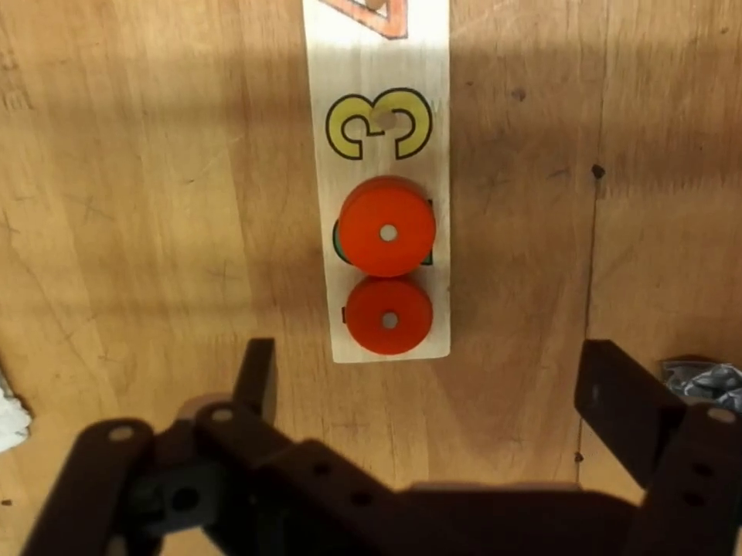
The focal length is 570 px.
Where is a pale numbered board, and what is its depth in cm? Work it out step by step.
Position in the image: (376, 49)
Endpoints: (317, 181), (449, 179)
Size in the image = √((449 - 317)² + (181 - 179)²) = 132 px
Physical size ≈ 5.3 cm
Distance = focal length × physical size / size in the image = 570 × 5.3 / 132 = 22.9 cm
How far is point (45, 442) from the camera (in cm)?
29.2
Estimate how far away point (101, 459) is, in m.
0.099
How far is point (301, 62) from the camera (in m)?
0.225
